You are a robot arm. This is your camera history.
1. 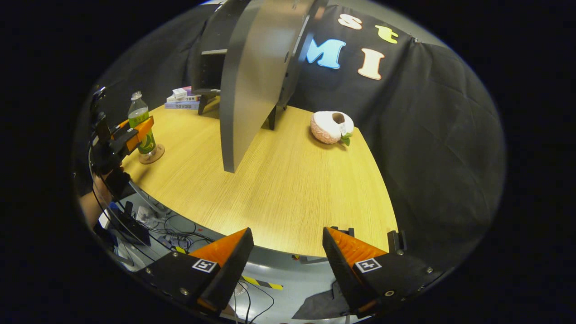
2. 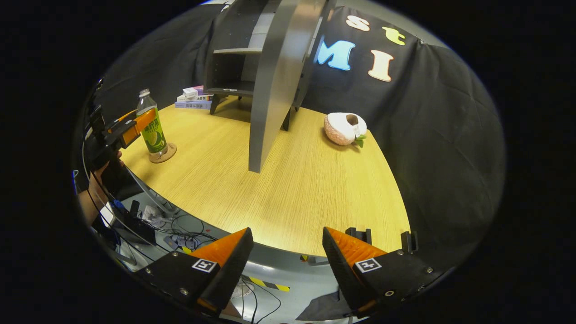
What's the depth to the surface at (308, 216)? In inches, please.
roughly 10.3 in
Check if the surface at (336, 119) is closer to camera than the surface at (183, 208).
no
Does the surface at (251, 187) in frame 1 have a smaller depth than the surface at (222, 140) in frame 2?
yes
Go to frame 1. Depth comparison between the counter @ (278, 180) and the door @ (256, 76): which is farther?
the counter
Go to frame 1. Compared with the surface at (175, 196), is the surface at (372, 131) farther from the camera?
yes
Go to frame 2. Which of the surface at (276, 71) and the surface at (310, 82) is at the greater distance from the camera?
the surface at (310, 82)
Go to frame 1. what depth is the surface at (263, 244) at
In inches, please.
roughly 8.2 in
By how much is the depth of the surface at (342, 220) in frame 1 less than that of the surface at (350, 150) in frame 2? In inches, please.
8.9 in
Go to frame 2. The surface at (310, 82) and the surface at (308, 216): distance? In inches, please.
roughly 34.0 in
